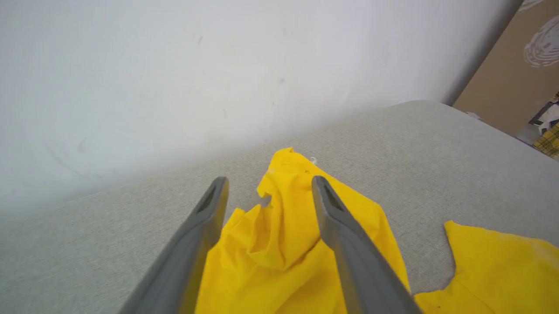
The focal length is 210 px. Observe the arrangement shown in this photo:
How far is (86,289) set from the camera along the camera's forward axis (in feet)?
0.537

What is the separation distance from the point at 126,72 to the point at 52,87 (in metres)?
0.088

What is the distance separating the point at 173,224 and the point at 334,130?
1.028 feet

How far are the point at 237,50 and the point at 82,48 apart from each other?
0.194 metres

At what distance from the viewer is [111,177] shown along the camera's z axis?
37.3 centimetres

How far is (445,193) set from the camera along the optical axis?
0.285 meters

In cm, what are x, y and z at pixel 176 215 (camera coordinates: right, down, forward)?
(-10.9, 6.8, 22.9)

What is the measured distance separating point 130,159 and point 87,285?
247 mm

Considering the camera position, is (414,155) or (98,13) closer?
(98,13)

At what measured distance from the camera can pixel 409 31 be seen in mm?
475

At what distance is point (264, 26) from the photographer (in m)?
0.327

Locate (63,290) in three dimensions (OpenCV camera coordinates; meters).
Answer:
(-0.172, 0.112, 0.161)

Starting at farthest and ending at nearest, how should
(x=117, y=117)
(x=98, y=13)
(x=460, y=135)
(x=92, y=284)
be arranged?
(x=460, y=135) → (x=117, y=117) → (x=98, y=13) → (x=92, y=284)

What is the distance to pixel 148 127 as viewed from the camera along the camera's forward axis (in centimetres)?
34.7

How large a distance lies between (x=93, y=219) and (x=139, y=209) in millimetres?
45

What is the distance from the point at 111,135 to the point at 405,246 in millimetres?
424

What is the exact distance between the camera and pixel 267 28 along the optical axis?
33.1 centimetres

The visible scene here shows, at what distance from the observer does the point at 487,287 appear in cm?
17.8

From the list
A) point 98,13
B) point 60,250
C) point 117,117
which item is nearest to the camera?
point 60,250

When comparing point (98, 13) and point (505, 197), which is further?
point (505, 197)

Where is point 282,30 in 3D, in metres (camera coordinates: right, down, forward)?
(0.007, -0.196, 0.343)

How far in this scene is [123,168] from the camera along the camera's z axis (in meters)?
0.374

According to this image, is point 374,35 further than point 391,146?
Yes
